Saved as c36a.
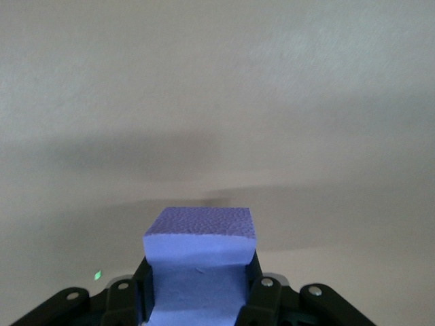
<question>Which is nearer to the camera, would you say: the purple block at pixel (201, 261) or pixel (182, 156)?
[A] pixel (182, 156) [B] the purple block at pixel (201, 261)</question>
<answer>B</answer>
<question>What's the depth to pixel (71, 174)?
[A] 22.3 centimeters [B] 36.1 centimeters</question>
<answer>A</answer>
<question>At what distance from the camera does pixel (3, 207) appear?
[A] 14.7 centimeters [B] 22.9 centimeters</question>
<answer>B</answer>
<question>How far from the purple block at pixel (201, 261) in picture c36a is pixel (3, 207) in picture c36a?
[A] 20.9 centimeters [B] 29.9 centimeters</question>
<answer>A</answer>
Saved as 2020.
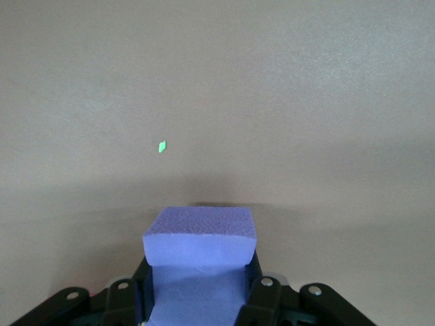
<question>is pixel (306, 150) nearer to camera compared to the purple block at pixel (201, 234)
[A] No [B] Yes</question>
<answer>A</answer>
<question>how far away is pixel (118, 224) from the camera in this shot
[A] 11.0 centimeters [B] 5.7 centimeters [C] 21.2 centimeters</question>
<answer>C</answer>
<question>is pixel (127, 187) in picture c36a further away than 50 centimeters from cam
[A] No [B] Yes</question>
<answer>A</answer>
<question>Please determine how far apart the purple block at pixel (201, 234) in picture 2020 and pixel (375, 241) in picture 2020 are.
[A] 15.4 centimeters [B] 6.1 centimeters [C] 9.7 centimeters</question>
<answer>A</answer>
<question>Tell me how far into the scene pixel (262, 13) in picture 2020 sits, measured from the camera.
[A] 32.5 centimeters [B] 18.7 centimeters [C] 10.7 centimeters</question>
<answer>B</answer>
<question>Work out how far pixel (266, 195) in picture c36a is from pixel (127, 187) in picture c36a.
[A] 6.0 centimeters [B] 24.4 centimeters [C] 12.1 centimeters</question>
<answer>C</answer>
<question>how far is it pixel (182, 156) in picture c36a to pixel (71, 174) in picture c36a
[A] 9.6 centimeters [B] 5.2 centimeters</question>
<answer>A</answer>
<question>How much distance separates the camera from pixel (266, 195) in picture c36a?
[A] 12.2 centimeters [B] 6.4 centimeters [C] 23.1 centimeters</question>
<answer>C</answer>
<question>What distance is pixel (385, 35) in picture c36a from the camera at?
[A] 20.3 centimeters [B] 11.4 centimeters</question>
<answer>A</answer>
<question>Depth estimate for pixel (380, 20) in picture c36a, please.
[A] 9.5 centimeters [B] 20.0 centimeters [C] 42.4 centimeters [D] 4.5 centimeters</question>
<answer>B</answer>
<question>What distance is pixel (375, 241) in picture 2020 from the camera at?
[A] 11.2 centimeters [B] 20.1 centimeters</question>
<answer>B</answer>
